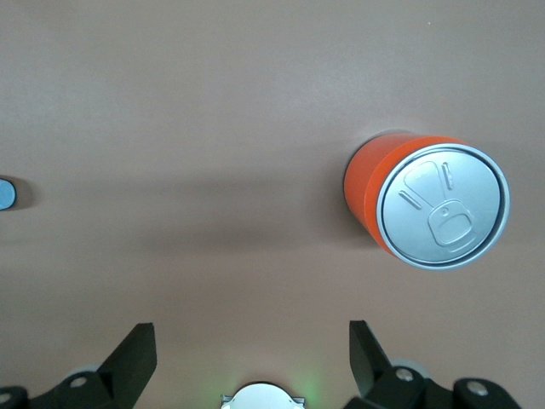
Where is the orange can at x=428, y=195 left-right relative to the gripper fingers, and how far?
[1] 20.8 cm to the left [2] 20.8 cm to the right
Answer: 2
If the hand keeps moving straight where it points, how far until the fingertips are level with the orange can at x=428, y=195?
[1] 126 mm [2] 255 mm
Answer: 2
